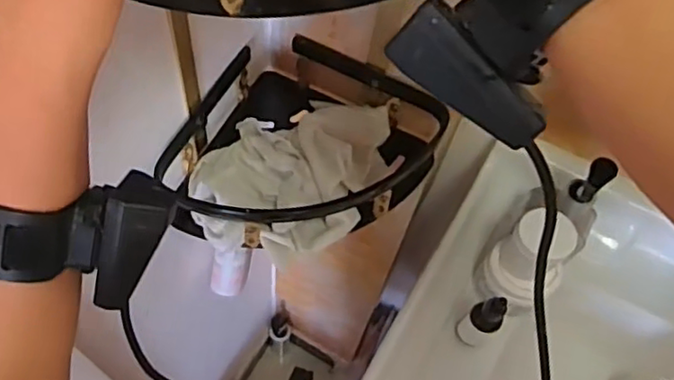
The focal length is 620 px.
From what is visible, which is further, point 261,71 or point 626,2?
point 261,71

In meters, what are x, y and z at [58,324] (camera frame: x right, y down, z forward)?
(-0.151, 0.073, 0.317)

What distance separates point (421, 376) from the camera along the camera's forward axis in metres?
0.761

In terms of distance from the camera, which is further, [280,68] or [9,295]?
[280,68]

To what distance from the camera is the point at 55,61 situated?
239 mm

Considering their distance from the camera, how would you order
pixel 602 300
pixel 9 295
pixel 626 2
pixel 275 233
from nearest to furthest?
pixel 626 2
pixel 9 295
pixel 275 233
pixel 602 300

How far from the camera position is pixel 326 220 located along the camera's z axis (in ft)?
1.979

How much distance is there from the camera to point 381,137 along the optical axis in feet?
2.152

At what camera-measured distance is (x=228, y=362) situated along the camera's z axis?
4.078 feet

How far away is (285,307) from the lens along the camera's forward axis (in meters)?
1.381

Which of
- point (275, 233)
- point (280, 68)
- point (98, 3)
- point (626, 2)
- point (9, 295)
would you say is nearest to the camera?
point (626, 2)

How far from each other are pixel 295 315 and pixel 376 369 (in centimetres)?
70.4

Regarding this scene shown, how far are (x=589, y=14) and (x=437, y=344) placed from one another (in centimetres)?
60.8

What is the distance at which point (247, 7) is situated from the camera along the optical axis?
35.7cm

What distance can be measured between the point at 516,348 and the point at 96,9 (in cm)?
68.8

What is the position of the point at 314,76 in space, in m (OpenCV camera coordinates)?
(-0.028, -0.120, 0.691)

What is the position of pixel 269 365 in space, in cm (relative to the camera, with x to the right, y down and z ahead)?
(-16.6, 42.0, 145.5)

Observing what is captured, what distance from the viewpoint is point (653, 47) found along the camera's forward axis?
0.683 feet

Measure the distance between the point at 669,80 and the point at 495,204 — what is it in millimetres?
656

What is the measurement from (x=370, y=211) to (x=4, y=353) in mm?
397

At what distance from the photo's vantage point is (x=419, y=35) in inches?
10.48

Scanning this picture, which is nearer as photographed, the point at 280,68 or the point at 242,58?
the point at 242,58

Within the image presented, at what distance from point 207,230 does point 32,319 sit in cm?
28.9
